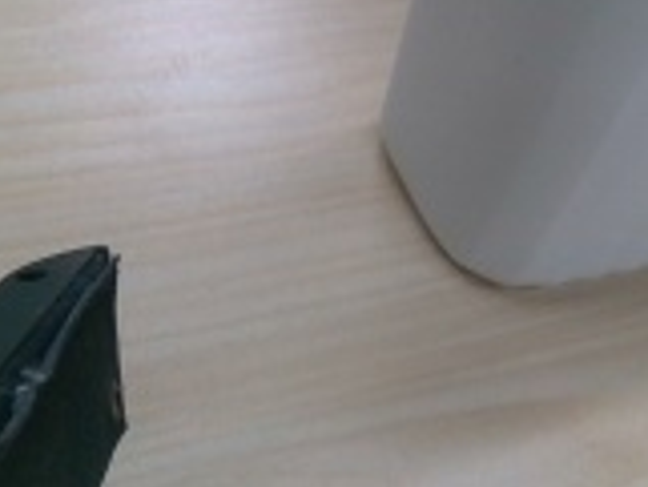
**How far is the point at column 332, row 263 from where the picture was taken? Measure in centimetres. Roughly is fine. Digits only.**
20

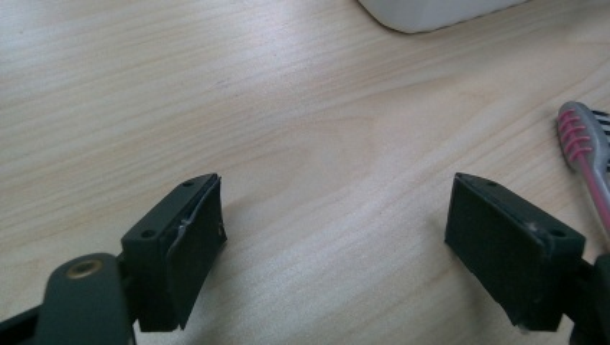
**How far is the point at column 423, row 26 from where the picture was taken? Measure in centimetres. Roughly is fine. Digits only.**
15

